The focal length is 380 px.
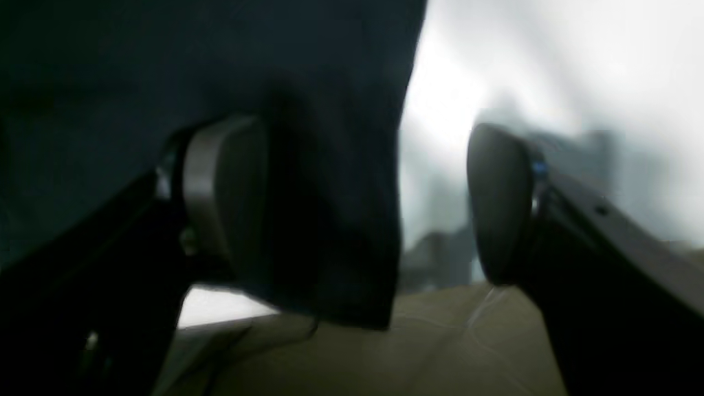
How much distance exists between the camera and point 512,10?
108 millimetres

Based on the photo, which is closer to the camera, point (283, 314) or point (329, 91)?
point (329, 91)

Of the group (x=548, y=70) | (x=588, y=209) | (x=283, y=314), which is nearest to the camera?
(x=588, y=209)

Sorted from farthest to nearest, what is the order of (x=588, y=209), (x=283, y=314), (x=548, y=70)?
(x=283, y=314), (x=548, y=70), (x=588, y=209)

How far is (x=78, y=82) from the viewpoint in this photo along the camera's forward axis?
0.126m

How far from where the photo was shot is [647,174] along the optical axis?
0.374 feet

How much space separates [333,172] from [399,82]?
1.51 inches

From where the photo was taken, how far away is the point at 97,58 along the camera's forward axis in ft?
0.401

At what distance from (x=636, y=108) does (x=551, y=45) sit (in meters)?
0.032

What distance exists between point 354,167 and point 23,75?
11.8cm

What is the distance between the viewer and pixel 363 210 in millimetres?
138

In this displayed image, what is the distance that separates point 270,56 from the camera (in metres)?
0.112

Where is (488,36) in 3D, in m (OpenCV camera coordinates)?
(0.042, -0.049, 0.112)

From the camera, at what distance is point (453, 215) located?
0.133 m

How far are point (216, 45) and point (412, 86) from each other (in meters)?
0.062

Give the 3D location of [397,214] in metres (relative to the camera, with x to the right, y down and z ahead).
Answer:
(0.016, 0.006, 0.137)

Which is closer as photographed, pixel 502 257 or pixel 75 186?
pixel 502 257

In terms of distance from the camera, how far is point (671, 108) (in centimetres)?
10.7

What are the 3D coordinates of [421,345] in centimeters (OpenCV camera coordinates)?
(2.8, 5.9, 15.4)

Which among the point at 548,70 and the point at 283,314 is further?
the point at 283,314

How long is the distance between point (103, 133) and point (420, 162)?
11.0cm

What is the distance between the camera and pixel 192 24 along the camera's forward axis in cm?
11.4

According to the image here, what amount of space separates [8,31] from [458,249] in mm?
171
